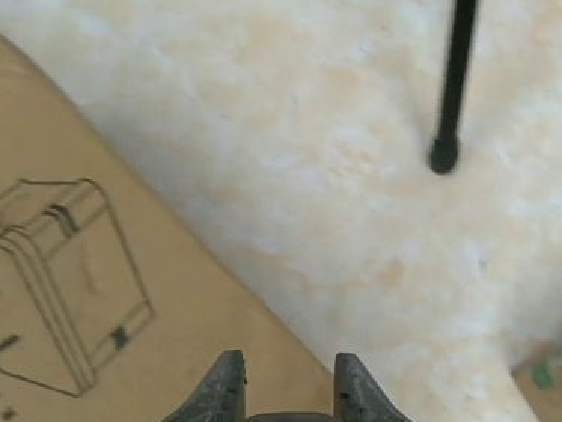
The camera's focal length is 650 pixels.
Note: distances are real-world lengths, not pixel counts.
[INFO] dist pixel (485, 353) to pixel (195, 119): 0.230 meters
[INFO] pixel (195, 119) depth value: 0.417 meters
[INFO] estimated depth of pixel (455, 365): 0.382 meters
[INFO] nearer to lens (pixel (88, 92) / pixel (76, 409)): pixel (76, 409)
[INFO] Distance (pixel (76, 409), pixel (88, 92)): 0.241 meters
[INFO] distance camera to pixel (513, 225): 0.407 meters
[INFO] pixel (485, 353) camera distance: 0.385 meters
